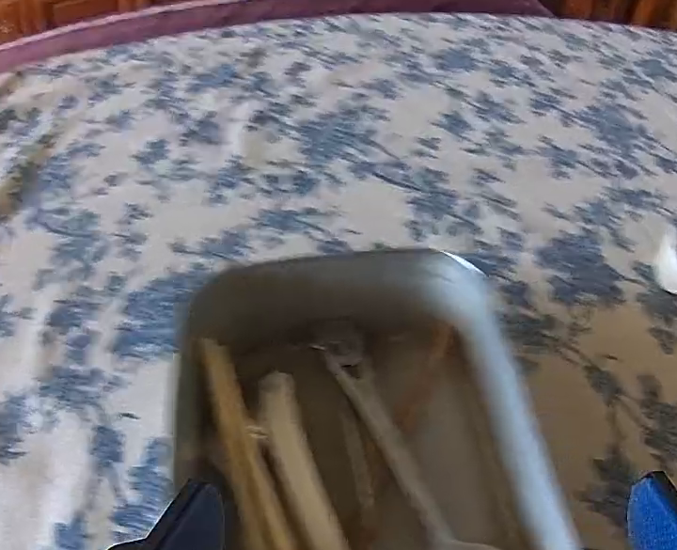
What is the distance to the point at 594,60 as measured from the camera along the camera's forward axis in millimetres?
552

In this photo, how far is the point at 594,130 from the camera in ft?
1.419

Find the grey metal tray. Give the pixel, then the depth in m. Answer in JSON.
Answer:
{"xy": [523, 402], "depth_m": 0.185}

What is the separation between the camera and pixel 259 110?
0.466m

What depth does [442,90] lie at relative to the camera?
19.06 inches

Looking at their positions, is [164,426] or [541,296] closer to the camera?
[164,426]

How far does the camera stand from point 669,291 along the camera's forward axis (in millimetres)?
293

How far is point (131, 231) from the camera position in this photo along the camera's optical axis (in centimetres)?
35.7

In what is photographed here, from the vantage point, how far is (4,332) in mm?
300

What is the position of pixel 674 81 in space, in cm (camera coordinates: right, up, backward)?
(35.1, 21.9, -52.2)

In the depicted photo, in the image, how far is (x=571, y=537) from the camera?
147mm

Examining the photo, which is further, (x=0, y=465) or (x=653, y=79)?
(x=653, y=79)

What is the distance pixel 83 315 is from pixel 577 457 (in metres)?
0.266

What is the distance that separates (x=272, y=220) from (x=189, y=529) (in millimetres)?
267

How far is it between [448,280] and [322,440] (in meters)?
0.087

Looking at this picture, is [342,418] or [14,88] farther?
[14,88]

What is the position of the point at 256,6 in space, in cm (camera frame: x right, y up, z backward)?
(-18.1, 54.4, -108.0)

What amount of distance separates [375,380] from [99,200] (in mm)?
248
